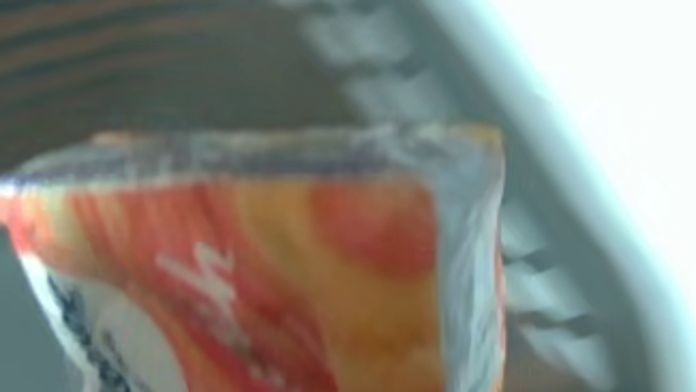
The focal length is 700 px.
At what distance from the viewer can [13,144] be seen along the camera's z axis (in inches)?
13.46

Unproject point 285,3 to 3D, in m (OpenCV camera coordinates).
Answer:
(-0.028, -0.090, 0.333)

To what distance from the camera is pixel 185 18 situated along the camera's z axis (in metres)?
0.336

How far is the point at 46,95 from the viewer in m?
0.323

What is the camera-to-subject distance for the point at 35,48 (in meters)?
0.292

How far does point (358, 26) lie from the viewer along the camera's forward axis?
331 millimetres

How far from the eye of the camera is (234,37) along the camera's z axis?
1.141ft

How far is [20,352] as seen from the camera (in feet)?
1.282

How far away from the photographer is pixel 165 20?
33.2 cm

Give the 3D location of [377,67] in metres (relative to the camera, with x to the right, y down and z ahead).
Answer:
(0.015, -0.061, 0.333)

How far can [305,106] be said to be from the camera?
358mm
